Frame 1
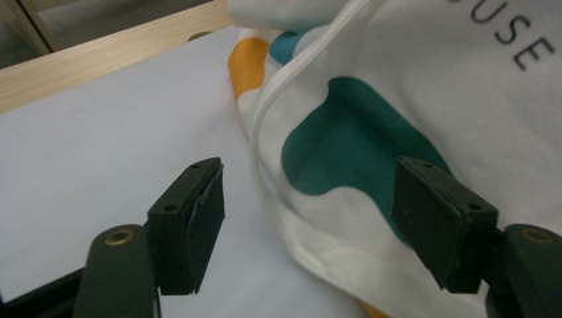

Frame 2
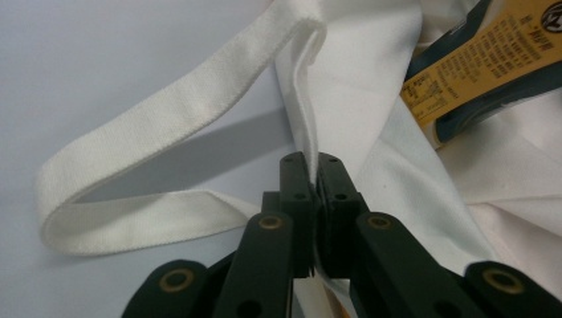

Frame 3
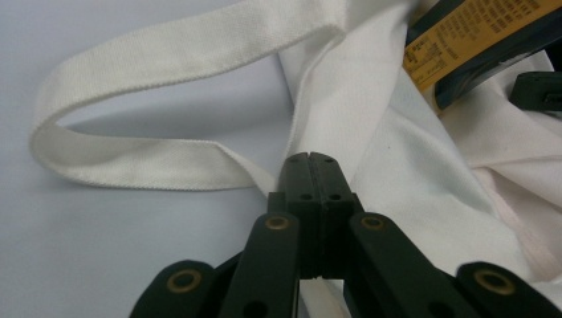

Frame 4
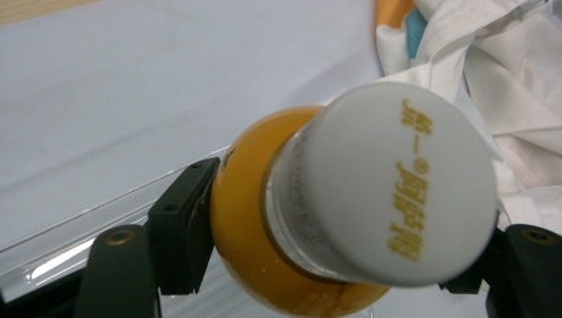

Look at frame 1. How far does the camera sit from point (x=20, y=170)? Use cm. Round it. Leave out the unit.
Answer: 21
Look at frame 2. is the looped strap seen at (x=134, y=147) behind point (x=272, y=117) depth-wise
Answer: No.
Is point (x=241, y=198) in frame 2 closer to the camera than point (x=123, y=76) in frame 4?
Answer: Yes.
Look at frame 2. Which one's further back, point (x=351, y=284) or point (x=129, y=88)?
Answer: point (x=129, y=88)
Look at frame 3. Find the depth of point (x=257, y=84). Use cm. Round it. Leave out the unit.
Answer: 18
